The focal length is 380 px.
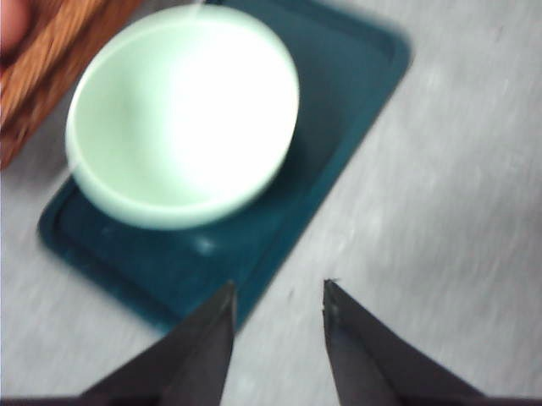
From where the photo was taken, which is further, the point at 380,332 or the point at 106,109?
the point at 106,109

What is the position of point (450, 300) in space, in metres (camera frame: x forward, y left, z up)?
(0.232, -0.103, -0.060)

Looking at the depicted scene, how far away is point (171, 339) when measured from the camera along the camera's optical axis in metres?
0.09

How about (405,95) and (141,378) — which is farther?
(405,95)

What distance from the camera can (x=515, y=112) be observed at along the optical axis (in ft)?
0.84

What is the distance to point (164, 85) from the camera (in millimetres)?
262

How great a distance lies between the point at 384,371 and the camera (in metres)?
0.07

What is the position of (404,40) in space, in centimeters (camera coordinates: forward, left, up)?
(27.0, -8.9, 11.4)

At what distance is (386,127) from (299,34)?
9.8 centimetres

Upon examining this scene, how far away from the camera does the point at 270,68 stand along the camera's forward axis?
0.23m

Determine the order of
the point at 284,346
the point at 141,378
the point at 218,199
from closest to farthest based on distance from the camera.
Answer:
1. the point at 141,378
2. the point at 218,199
3. the point at 284,346

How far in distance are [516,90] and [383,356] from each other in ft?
0.83

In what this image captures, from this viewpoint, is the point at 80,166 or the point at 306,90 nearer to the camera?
the point at 80,166

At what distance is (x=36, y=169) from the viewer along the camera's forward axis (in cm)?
29.2

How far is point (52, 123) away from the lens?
0.30 meters

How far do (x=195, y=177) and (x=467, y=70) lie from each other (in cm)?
20.3

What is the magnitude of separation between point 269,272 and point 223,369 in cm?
13.8

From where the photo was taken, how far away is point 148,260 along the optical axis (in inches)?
10.15

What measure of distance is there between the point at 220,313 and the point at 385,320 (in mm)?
161

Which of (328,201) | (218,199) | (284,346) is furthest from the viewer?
(328,201)

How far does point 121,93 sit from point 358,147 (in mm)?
160

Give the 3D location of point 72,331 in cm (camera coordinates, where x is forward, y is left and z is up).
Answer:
(25.5, 13.6, -8.6)

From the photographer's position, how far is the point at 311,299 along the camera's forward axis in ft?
0.79
